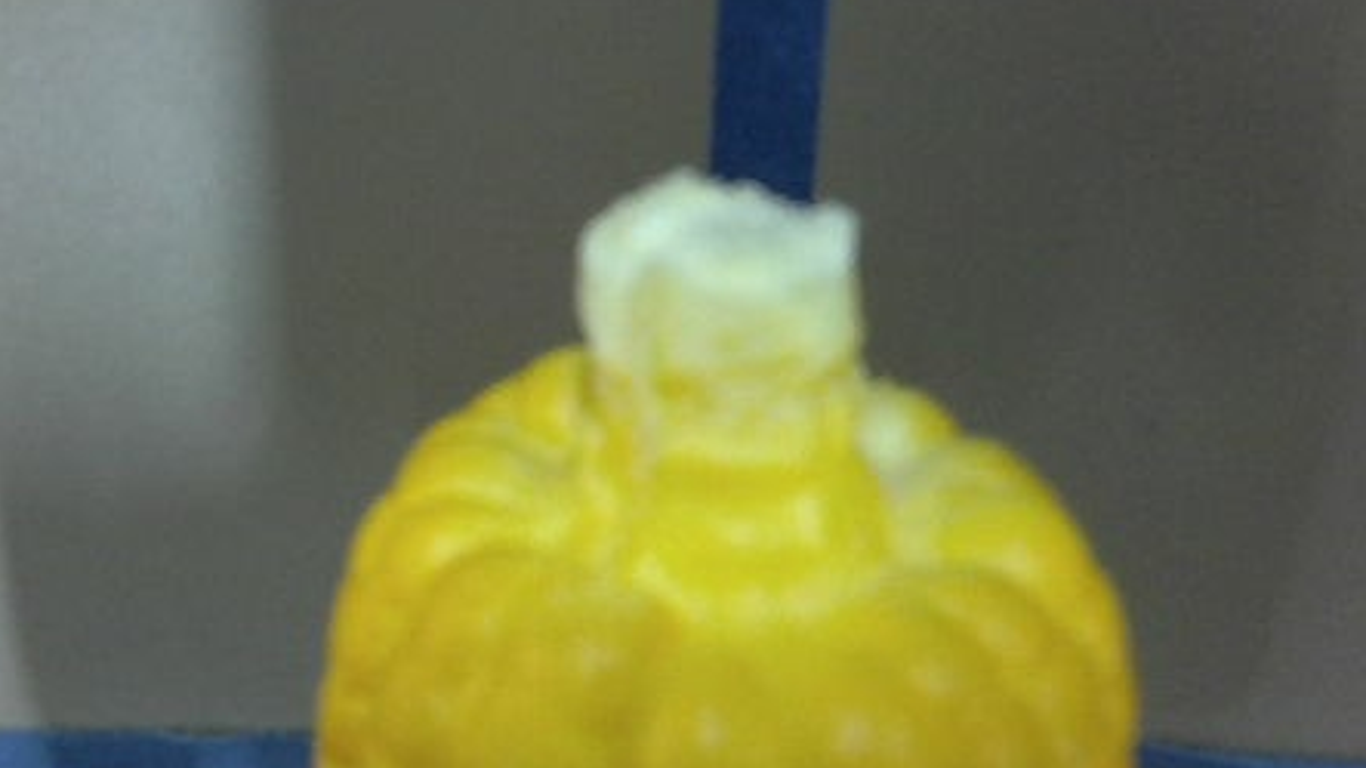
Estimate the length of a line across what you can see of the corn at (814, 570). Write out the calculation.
Physical span ≈ 6.0 cm
Edge pixels: (346, 570), (1099, 570)
Span in pixels = 1099 − 346 = 753 px
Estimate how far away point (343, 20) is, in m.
0.13
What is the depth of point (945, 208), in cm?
13.6
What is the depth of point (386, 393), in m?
0.14
